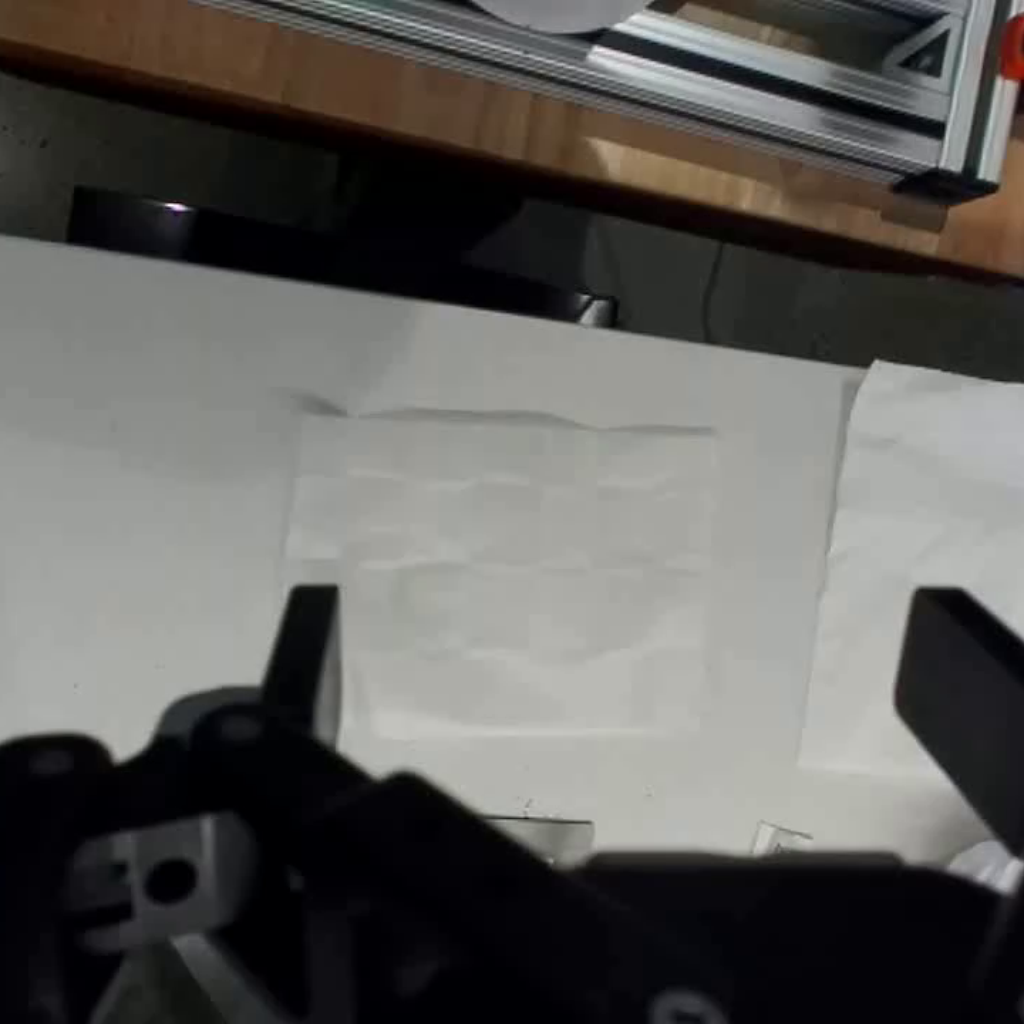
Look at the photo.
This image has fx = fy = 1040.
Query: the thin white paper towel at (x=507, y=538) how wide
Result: Around 0.173 meters across.
